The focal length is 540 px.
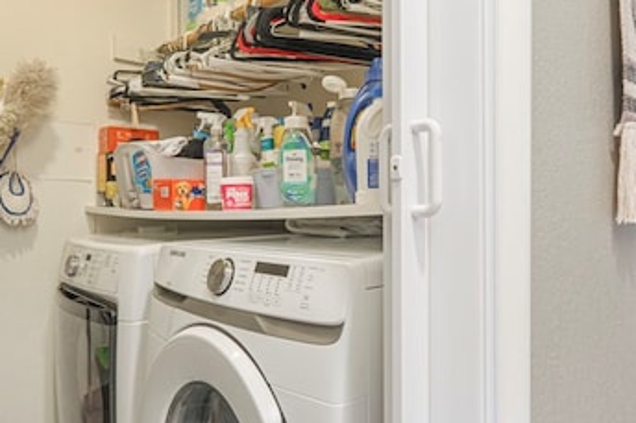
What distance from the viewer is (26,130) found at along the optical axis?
2042mm

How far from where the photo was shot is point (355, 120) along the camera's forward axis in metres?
1.15

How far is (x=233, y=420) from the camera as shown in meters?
1.05

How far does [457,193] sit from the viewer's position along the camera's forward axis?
2.27ft

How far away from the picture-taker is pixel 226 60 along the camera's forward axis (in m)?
1.53

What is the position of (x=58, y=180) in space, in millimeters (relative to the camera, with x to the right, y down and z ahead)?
(-947, -113, 2107)

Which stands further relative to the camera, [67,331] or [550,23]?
[67,331]

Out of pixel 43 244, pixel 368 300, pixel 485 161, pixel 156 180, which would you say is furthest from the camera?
pixel 43 244

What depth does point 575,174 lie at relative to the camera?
2.58 ft

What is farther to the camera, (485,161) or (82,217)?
(82,217)

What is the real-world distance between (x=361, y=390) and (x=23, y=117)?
1.63 m

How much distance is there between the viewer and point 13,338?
2.01 metres

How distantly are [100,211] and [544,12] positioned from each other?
5.66 feet

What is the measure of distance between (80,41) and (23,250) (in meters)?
0.81

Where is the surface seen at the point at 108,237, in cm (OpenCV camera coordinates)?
(-72, 9, 197)

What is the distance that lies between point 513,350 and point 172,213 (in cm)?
118

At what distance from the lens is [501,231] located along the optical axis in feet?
2.18

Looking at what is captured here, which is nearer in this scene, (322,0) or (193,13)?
(322,0)

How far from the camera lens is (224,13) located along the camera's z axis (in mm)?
1866

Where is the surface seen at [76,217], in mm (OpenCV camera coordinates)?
(-900, 25, 2145)

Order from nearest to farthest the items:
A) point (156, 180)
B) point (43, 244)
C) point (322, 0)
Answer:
point (322, 0) < point (156, 180) < point (43, 244)

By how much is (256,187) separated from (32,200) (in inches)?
41.5

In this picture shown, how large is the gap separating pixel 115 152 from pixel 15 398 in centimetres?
94
